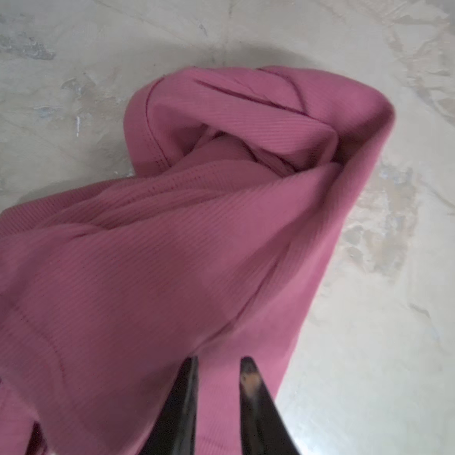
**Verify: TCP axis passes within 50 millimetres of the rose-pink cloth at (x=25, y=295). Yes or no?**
no

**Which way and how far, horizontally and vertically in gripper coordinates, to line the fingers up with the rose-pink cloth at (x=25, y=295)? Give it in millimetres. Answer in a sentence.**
You'd move 69 millimetres left and 24 millimetres up.

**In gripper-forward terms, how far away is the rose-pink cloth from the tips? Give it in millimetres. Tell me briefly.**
13 millimetres ahead.

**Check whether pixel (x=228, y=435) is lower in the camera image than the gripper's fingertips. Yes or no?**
Yes.

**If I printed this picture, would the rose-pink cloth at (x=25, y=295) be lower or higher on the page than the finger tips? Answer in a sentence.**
In the picture, the rose-pink cloth at (x=25, y=295) appears higher than the finger tips.

